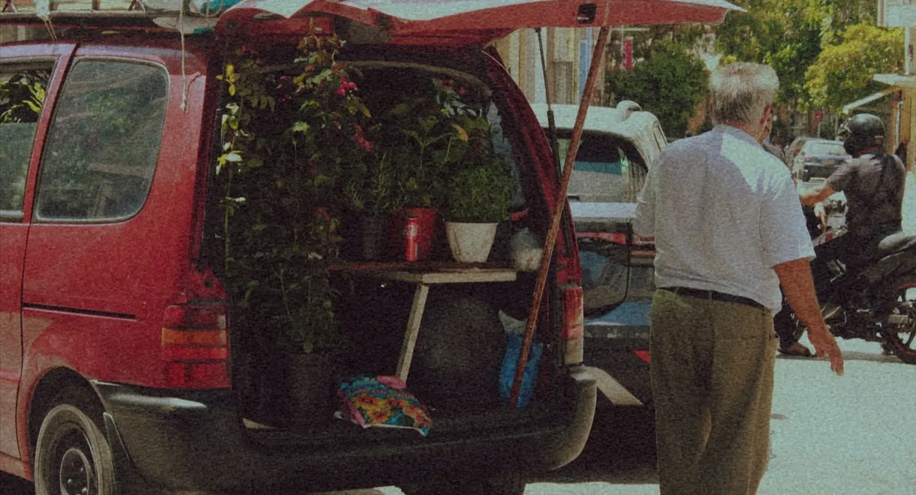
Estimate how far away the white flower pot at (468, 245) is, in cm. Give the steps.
Edge pixels: (445, 230), (496, 230)
Physical span: about 19.9 cm
Span in the image = 496 - 445 = 51 px
Focal length: about 1460 px
Distance = focal length * physical span / span in the image = 1460 * 19.9 / 51 = 569.7 cm
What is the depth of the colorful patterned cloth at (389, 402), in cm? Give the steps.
Edge pixels: (336, 412), (432, 425)
Physical span: about 34.2 cm
Span in the image = sqrt((432 - 336)^2 + (425 - 412)^2) = 97 px
Distance = focal length * physical span / span in the image = 1460 * 34.2 / 97 = 514.8 cm
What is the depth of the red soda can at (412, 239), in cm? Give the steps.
Edge pixels: (411, 217), (411, 261)
Physical span: about 17.0 cm
Span in the image = 261 - 217 = 44 px
Distance = focal length * physical span / span in the image = 1460 * 17.0 / 44 = 564.1 cm
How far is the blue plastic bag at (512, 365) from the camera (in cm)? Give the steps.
Edge pixels: (519, 333), (506, 400)
Physical span: about 26.6 cm
Span in the image = sqrt((519 - 506)^2 + (400 - 333)^2) = 68 px
Distance = focal length * physical span / span in the image = 1460 * 26.6 / 68 = 571.1 cm
